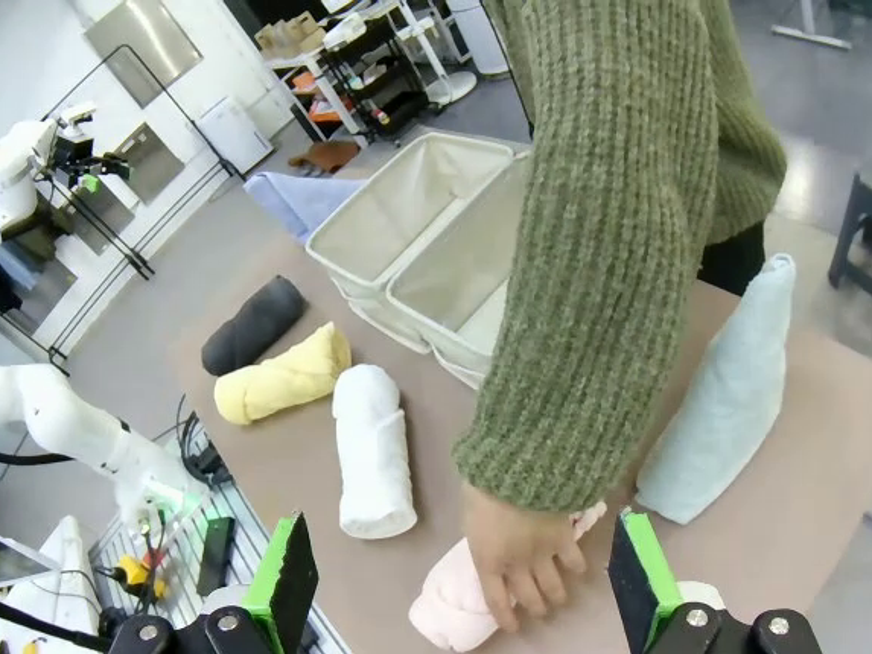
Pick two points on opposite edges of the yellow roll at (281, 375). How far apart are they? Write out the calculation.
Physical size ≈ 7.5 cm
Opposite edges: (273, 357), (296, 404)
Size in the image = √((296 - 273)² + (404 - 357)²) = 52 px
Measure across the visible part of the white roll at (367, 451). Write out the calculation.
Physical size ≈ 7.7 cm
Opposite edges: (339, 454), (406, 449)
Size in the image = √((406 - 339)² + (454 - 449)²) = 67 px
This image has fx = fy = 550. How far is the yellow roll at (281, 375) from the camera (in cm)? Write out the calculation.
Distance = focal length · physical size / size in the image = 550 · 7.5 / 52 = 79.3 cm
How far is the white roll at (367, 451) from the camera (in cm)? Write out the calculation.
Distance = focal length · physical size / size in the image = 550 · 7.7 / 67 = 63.2 cm
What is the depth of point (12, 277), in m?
3.322
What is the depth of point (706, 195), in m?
0.331
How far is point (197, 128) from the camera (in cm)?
357.4
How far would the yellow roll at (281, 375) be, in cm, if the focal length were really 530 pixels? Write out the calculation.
Distance = focal length · physical size / size in the image = 530 · 7.5 / 52 = 76.4 cm
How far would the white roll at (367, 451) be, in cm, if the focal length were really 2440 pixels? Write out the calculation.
Distance = focal length · physical size / size in the image = 2440 · 7.7 / 67 = 280.4 cm
